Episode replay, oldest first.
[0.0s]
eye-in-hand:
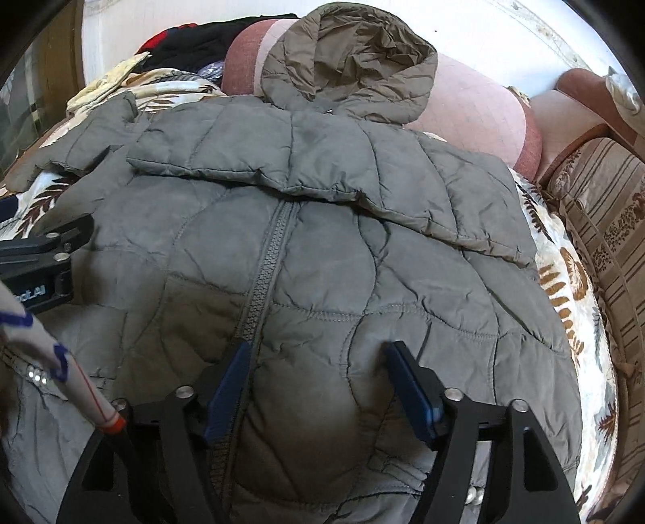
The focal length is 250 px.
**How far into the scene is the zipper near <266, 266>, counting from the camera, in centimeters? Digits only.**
14

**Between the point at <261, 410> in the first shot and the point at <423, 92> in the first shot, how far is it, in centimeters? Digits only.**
44

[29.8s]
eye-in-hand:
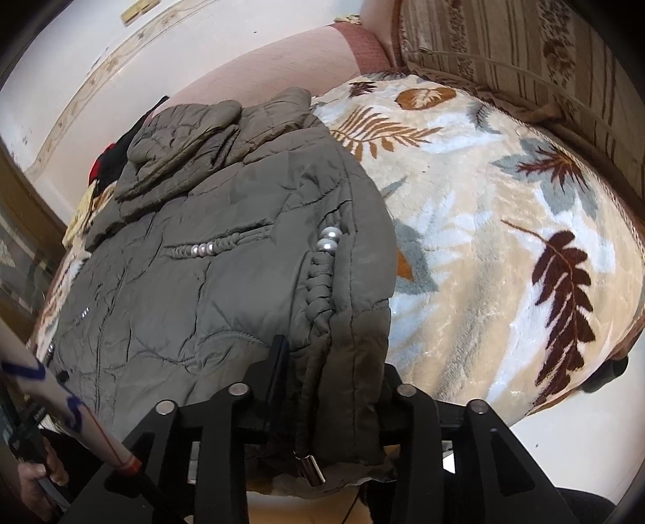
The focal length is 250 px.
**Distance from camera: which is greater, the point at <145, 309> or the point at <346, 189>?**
point at <145, 309>

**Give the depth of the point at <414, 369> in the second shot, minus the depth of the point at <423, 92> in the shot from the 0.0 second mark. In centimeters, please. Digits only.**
-17

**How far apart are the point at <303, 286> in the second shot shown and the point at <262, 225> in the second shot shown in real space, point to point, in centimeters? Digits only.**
8

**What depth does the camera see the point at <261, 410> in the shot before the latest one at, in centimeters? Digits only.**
9

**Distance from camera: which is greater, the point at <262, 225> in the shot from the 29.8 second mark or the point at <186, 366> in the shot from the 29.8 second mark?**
point at <262, 225> in the shot from the 29.8 second mark

